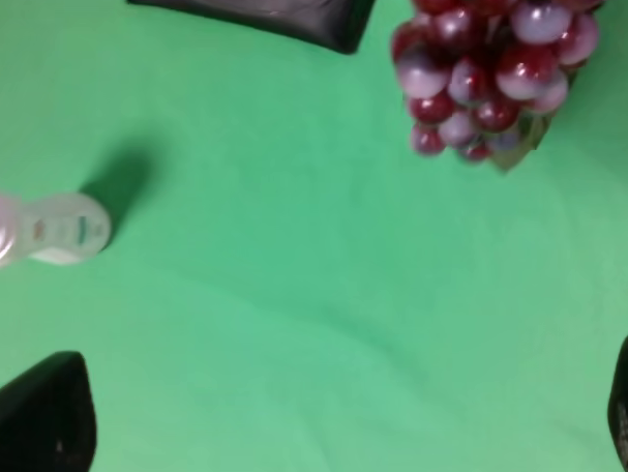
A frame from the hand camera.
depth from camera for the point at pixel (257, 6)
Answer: Roughly 37.3 centimeters.
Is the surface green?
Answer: Yes, it's green.
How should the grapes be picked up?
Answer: Close the gripper gently around the middle of the bunch so the grapes aren't squashed or pulled off.
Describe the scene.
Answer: A bunch of shiny red and purple grapes lies at the top right of a green surface, next to a black object cut off by the top edge. A whitish, bottle-like item is partly in view on the left. Dark gripper fingers show at the lower left and right edges.
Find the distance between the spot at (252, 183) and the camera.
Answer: 41.1 centimeters.
